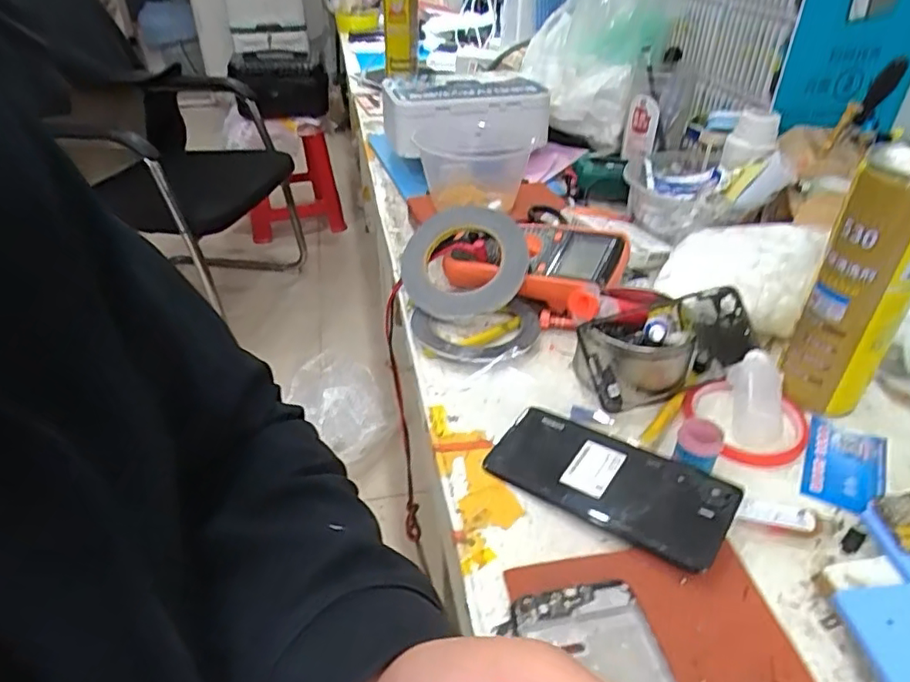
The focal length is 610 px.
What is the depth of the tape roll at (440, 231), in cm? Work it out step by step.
Edge pixels: (399, 262), (529, 262)
True size across the line of sight: about 12.8 cm
Size in the image = 529 - 399 = 130 px
Depth = focal length * true size / size in the image = 610 * 12.8 / 130 = 60.1 cm
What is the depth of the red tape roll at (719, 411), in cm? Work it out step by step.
Edge pixels: (681, 408), (807, 442)
True size across the line of sight: about 10.2 cm
Size in the image = sqrt((807 - 681)^2 + (442 - 408)^2) = 131 px
Depth = focal length * true size / size in the image = 610 * 10.2 / 131 = 47.5 cm
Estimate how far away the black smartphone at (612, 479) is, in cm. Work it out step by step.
Edge pixels: (502, 435), (726, 536)
True size across the line of sight: about 17.0 cm
Size in the image = sqrt((726 - 502)^2 + (536 - 435)^2) = 246 px
Depth = focal length * true size / size in the image = 610 * 17.0 / 246 = 42.2 cm
